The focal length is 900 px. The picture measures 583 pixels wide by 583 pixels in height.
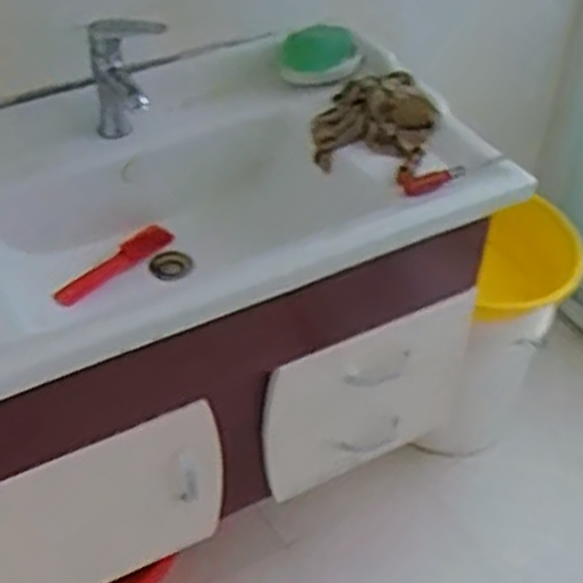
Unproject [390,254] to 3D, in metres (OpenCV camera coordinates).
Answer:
(0.119, -0.045, 1.099)

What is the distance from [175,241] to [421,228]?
1.197 feet

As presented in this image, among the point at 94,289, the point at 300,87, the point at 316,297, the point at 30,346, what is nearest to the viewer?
the point at 30,346

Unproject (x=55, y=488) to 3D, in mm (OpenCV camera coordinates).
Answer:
(-284, 237, 1060)

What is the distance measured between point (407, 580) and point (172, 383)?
2.410 feet

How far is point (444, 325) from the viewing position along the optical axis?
1267mm

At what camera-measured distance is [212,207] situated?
127.6cm

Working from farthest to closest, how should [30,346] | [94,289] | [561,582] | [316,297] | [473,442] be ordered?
[473,442], [561,582], [94,289], [316,297], [30,346]

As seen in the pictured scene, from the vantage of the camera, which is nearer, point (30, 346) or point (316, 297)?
point (30, 346)

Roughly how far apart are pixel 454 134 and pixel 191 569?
833mm

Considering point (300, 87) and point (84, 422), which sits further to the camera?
point (300, 87)

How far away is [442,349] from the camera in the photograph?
1.298 metres

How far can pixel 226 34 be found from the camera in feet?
4.200

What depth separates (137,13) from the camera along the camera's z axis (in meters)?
1.162

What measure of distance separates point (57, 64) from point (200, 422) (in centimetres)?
50.4

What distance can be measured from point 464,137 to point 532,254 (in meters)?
0.341

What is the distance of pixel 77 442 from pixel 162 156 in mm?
438

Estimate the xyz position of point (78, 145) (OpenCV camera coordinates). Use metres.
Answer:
(-0.289, -0.198, 1.208)

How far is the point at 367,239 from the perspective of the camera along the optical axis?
1.044 m

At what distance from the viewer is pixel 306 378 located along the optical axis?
3.917ft

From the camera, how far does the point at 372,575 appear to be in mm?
1560

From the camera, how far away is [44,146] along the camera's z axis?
1.188 m

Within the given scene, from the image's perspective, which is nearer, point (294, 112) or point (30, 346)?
point (30, 346)
